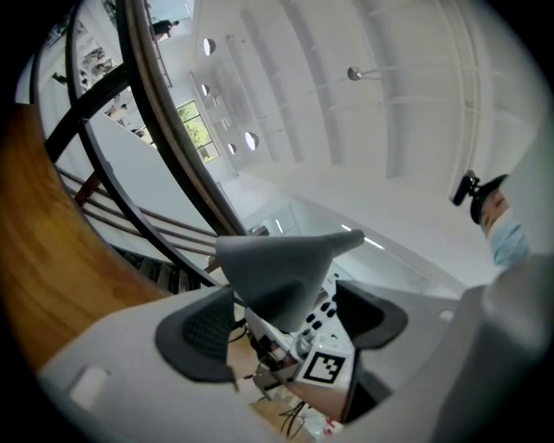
What's the depth of the spot at (382, 214) in this frame (metres)? Format: JSON -> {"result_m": 1.57}
Checking: how far is the spot at (244, 107) from my camera right now (metres)? Format: JSON -> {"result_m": 3.99}
Give me the depth of the spot at (360, 148). (Unit: metres) Format: JSON -> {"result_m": 2.43}
Who's farther from the camera here, the spot at (191, 127) or the spot at (278, 198)? Format: JSON -> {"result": "spot at (191, 127)"}
The spot at (207, 188) is how far from the camera (metres)? Format: JSON -> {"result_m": 0.27}
distance camera the spot at (241, 227)
(Unit: metres) Format: JSON -> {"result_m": 0.37}
